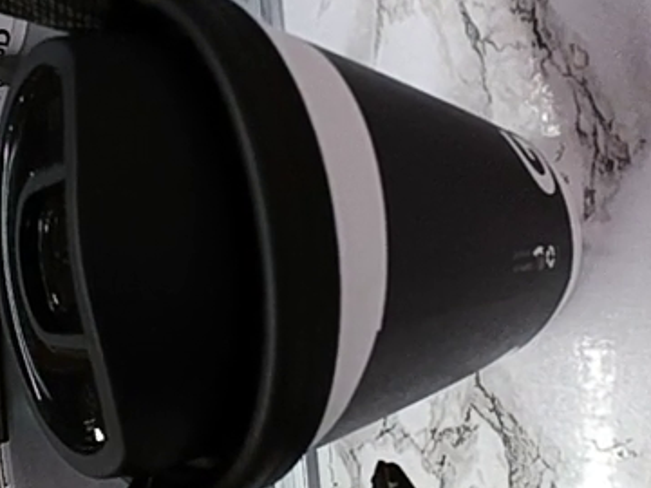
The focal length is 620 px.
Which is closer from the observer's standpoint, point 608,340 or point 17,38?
point 608,340

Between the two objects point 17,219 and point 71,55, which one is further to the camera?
point 17,219

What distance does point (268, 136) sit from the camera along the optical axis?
0.244 feet

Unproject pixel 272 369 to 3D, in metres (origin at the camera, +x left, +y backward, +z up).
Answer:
(0.006, -0.075, -0.015)

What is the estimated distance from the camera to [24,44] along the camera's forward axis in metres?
0.526

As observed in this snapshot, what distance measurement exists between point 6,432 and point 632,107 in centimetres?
63.5

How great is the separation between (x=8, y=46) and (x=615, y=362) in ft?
1.890

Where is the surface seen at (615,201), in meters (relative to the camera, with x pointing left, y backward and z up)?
(-0.075, -0.150, 0.010)

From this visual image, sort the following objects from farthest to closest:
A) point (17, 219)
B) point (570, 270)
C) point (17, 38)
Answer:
point (17, 38)
point (570, 270)
point (17, 219)

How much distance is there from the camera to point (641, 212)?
0.475ft

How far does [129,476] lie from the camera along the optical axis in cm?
8.2

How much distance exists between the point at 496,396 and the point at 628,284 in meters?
0.052

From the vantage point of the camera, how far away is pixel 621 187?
0.148 meters

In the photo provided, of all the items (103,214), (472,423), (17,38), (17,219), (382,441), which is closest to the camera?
(103,214)

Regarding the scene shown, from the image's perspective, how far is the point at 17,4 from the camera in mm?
91

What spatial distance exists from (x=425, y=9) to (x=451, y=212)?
116mm

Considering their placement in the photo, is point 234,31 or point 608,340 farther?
point 608,340

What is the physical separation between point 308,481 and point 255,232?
192 mm

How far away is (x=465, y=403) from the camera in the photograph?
0.184m

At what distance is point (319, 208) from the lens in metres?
0.077

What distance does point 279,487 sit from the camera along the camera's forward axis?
251 millimetres

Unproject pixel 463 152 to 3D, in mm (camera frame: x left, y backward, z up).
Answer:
(-25, -111, 16)

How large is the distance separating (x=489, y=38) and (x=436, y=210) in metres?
0.101
